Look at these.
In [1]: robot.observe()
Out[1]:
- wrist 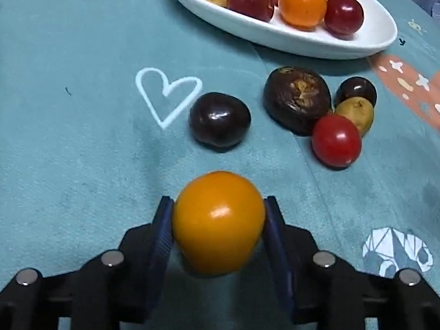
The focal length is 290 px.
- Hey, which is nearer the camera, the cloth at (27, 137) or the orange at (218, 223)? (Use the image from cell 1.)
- Between the cloth at (27, 137) and the orange at (218, 223), the one that comes first in depth is the orange.
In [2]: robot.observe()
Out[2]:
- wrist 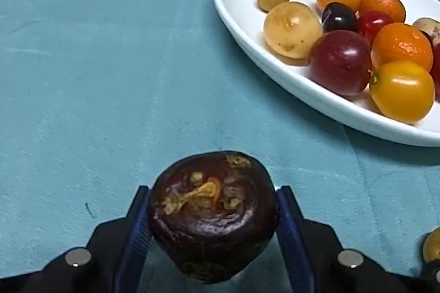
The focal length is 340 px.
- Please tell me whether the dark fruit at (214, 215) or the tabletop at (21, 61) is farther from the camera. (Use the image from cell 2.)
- Given the dark fruit at (214, 215) and the tabletop at (21, 61), the farther one from the lens is the tabletop.
